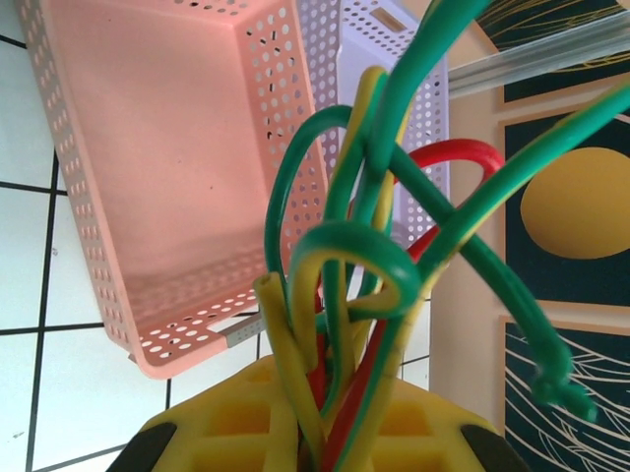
- distance camera to point column 58, row 379: 0.282 metres
- nearer item, point column 135, row 344 vs point column 249, row 273: point column 135, row 344
- closest to lens, point column 467, row 215 or point column 415, row 379: point column 467, row 215
